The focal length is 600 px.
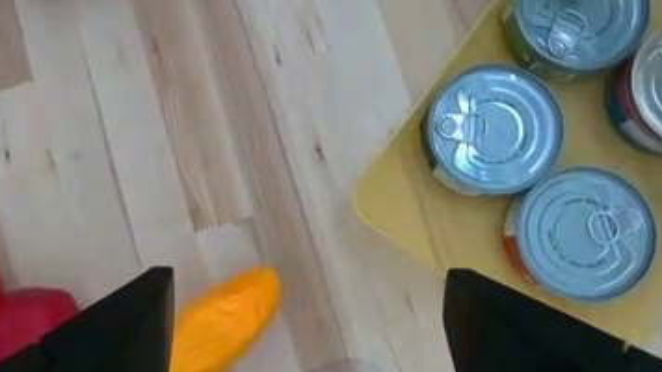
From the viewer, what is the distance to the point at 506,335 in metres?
0.09

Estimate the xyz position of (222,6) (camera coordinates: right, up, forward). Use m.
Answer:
(-0.082, 0.134, 0.445)

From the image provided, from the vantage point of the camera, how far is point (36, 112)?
16.92 inches

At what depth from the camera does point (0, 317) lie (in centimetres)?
36.5

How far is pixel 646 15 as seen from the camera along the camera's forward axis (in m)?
0.42

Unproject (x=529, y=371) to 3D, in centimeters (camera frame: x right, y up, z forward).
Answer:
(2.5, -2.4, 8.2)

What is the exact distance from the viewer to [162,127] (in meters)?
0.43

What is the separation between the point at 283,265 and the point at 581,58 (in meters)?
0.24

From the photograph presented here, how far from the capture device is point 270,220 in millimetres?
429

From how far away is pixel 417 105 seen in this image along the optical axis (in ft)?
1.44

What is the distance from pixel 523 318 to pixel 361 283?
34.4 centimetres

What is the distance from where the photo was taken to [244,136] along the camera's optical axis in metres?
0.43

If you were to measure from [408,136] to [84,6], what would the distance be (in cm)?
26.2

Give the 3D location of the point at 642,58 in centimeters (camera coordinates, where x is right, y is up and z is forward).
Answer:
(19.4, 8.0, 40.6)

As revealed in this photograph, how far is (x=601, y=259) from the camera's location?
0.40 meters

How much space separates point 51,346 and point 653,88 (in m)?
0.42

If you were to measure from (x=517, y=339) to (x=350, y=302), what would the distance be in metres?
0.35

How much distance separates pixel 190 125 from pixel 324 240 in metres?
0.13

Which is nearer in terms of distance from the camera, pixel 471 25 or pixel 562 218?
pixel 562 218
